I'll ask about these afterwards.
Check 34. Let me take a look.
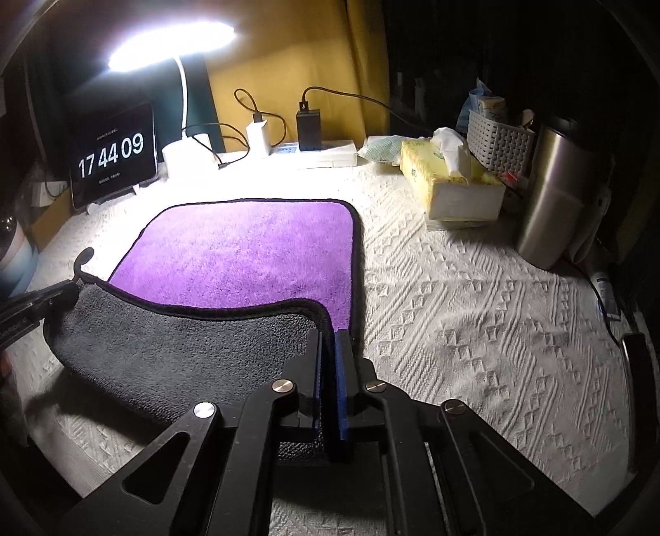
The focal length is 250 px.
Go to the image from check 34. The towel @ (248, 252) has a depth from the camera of 253 mm.
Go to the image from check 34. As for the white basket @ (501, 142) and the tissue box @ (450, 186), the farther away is the white basket.
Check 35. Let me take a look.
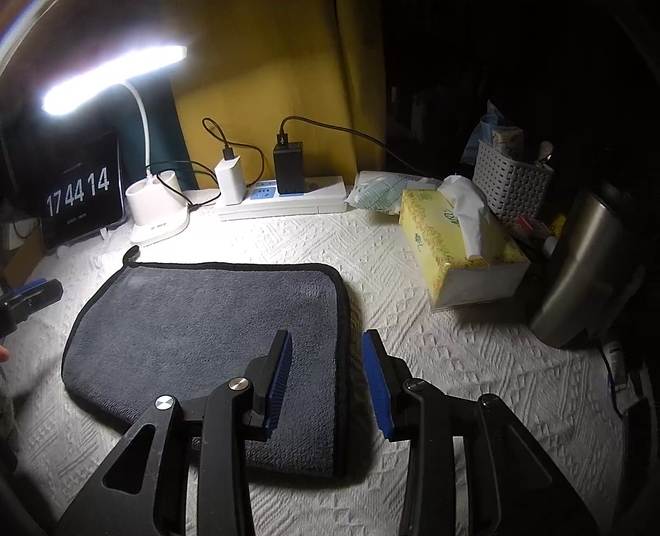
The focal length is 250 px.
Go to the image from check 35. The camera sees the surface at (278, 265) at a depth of 266 mm.
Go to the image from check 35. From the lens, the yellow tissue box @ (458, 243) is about 184 mm away.
